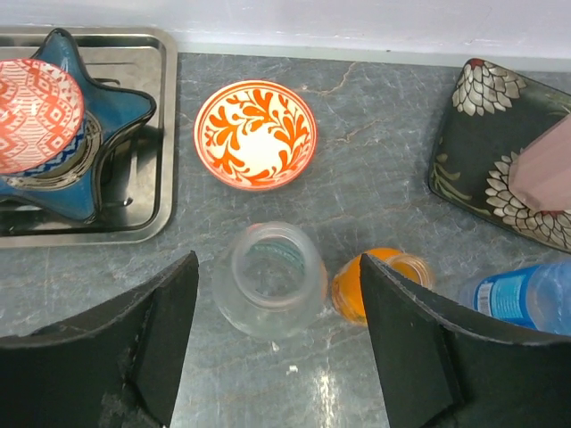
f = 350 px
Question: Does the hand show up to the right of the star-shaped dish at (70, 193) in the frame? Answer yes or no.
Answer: yes

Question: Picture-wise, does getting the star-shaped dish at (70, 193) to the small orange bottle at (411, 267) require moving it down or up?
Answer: down

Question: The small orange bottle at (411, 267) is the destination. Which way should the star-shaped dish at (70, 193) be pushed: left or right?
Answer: right

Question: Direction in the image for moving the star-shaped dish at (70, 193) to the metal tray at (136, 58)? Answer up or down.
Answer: up

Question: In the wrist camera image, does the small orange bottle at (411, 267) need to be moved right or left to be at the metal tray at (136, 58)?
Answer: left

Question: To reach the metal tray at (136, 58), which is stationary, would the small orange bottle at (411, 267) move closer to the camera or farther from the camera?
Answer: farther

